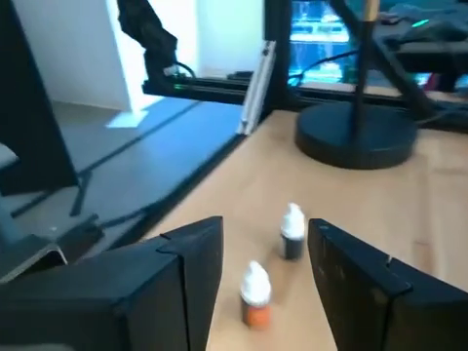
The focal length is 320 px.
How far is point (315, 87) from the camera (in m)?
0.534
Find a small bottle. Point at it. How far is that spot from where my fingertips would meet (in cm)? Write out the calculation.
Where the fingertips would meet: pixel (270, 231), depth ≈ 10.9 cm
Small bottle: pixel (256, 284), depth ≈ 19.3 cm
Forward = object depth - fingertip depth = 19.3 - 10.9 = 8.4 cm
Right of the fingertips ≈ 0.0 cm
Down from the fingertips ≈ 4.7 cm
Total distance = √(forward² + right² + down²) = √(8.4² + 0.0² + 4.7²) = 9.6 cm
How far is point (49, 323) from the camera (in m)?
0.036
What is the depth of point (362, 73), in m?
0.382
